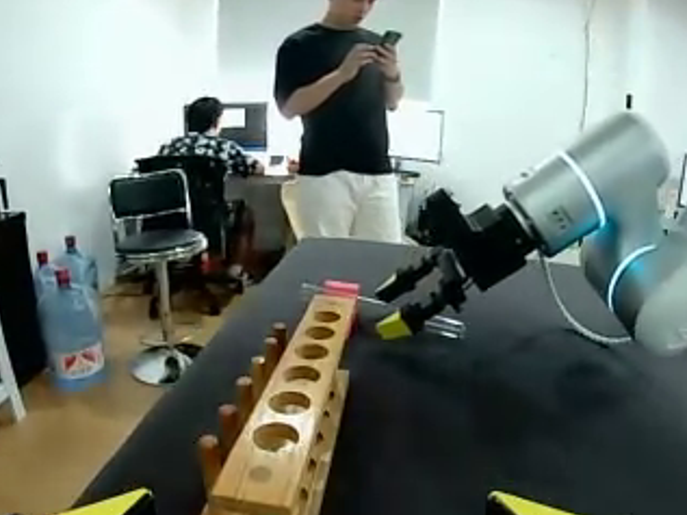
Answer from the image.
the rack at x=278, y=453 camera depth	0.19 m
closest between the spot at pixel x=193, y=202 and the spot at pixel x=386, y=91	the spot at pixel x=386, y=91
which nearer the spot at pixel x=33, y=379 vs the spot at pixel x=224, y=91	the spot at pixel x=33, y=379
estimated depth of the spot at pixel x=157, y=20	2.59 m
the spot at pixel x=222, y=174 distance from lens	2.24 m
the spot at pixel x=120, y=46 depth value	2.30 m
